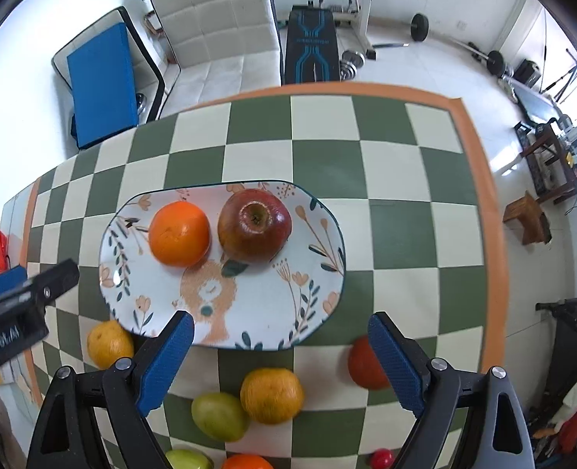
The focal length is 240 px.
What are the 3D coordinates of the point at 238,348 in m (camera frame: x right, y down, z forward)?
(-0.045, 0.102, 0.194)

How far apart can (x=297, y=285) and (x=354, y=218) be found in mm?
91

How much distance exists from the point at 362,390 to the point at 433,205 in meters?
0.221

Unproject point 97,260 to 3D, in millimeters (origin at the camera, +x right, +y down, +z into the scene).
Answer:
(-265, 32, 253)

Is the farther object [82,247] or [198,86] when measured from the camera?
[198,86]

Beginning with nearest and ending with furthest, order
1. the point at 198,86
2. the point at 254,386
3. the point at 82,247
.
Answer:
the point at 254,386 → the point at 82,247 → the point at 198,86

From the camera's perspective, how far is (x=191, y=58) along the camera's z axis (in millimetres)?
684

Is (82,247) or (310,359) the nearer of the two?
(310,359)

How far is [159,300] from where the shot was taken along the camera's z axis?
22.8 cm

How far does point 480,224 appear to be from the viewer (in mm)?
231

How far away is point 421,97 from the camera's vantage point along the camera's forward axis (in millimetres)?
274

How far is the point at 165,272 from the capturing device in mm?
235

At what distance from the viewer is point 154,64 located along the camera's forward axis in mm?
668

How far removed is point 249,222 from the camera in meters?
0.181

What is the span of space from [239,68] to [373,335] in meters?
0.900

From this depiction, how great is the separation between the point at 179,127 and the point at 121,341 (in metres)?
0.284

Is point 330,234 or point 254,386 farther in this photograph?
point 330,234

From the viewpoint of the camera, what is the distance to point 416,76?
1.175m

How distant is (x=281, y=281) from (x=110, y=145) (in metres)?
0.354

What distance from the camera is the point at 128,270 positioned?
23.7 centimetres

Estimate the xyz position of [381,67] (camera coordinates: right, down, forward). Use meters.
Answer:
(0.614, -1.105, 1.194)

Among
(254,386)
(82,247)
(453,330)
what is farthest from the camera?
(82,247)

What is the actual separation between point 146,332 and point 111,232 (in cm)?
12.9
